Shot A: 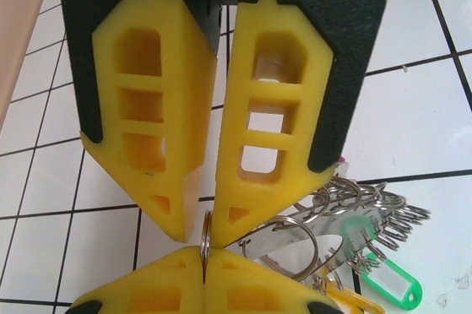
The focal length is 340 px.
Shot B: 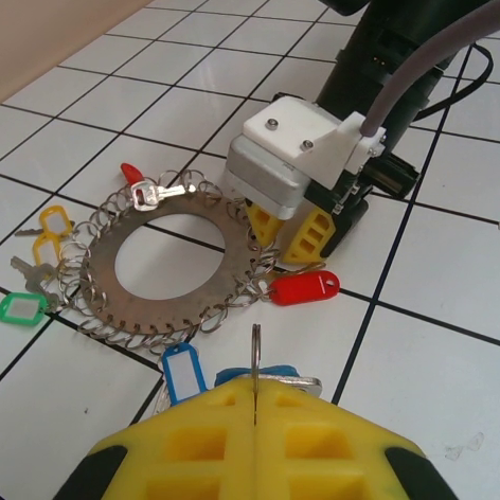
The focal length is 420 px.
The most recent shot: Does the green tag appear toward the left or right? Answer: left
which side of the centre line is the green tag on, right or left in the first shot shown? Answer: right
